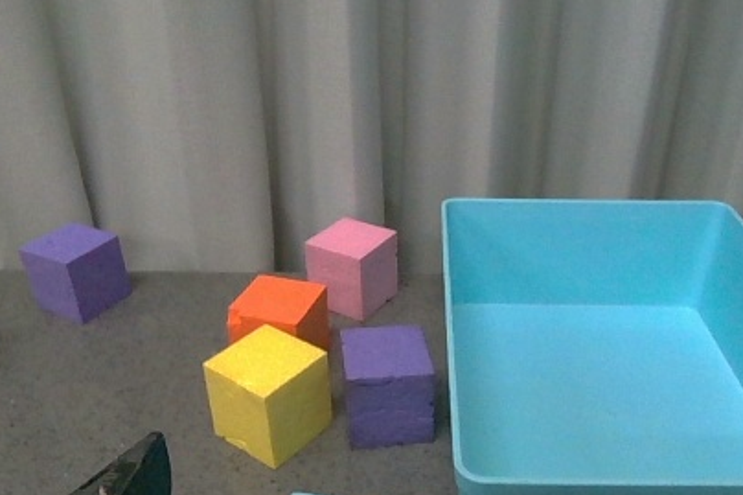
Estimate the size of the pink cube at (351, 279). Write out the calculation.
True size ≈ 9.0 cm
Edges: (351, 219), (351, 317)
Size in the image = 317 - 219 = 98 px
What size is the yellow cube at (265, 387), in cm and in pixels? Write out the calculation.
True size ≈ 8.3 cm
Edges: (233, 345), (307, 441)
Size in the image = √((307 - 233)² + (441 - 345)²) = 121 px
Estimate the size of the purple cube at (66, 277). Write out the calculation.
True size ≈ 8.5 cm
Edges: (33, 293), (119, 253)
Size in the image = √((119 - 33)² + (293 - 253)²) = 95 px
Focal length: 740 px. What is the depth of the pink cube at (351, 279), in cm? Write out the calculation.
Depth = focal length × true size / size in the image = 740 × 9.0 / 98 = 68.0 cm
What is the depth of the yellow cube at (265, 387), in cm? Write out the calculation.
Depth = focal length × true size / size in the image = 740 × 8.3 / 121 = 50.8 cm
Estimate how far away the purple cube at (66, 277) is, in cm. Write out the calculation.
Depth = focal length × true size / size in the image = 740 × 8.5 / 95 = 66.2 cm
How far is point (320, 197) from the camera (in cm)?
70.6
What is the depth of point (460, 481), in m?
0.350
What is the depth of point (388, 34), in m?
0.650
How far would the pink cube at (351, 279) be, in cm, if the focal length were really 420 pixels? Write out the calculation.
Depth = focal length × true size / size in the image = 420 × 9.0 / 98 = 38.6 cm
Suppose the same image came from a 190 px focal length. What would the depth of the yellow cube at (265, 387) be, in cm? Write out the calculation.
Depth = focal length × true size / size in the image = 190 × 8.3 / 121 = 13.0 cm
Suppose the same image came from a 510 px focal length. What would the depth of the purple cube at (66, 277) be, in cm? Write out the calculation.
Depth = focal length × true size / size in the image = 510 × 8.5 / 95 = 45.6 cm
